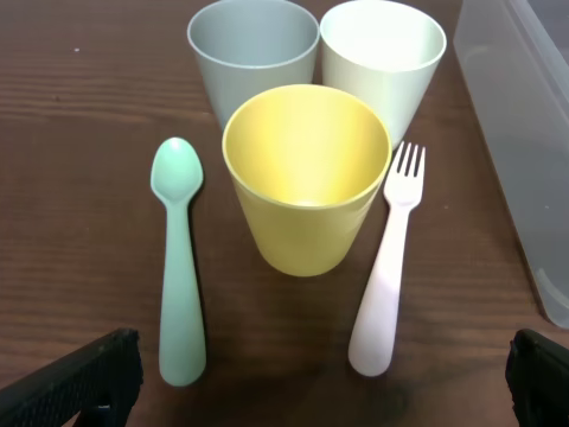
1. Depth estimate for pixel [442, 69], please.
About 0.340 m.
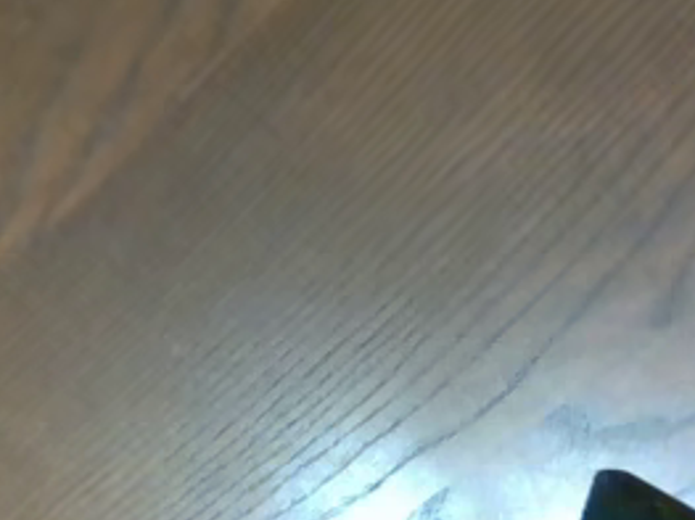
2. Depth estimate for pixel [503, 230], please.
About 0.330 m.
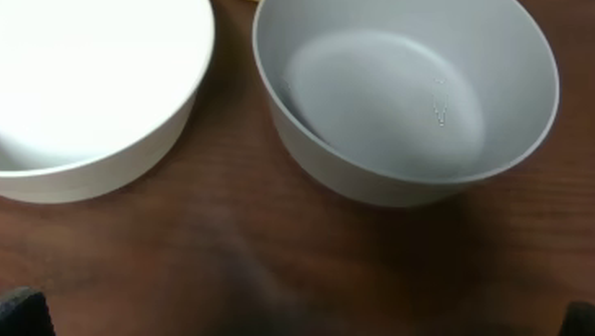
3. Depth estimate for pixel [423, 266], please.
About 0.207 m.
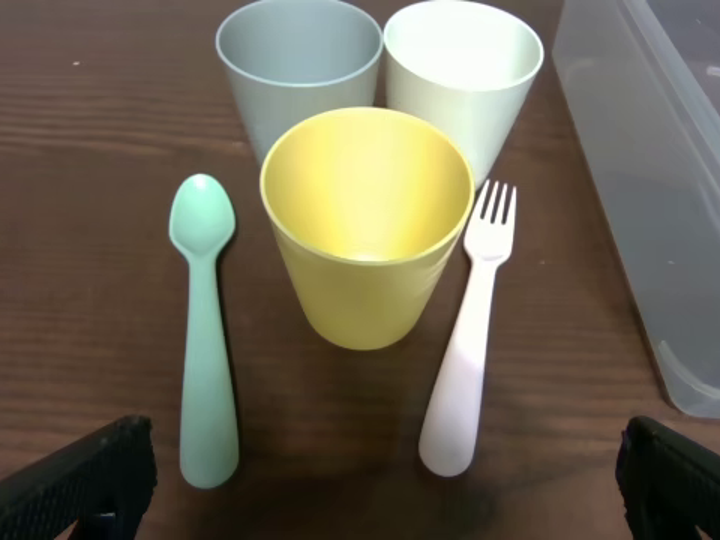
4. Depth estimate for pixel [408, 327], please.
About 0.220 m.
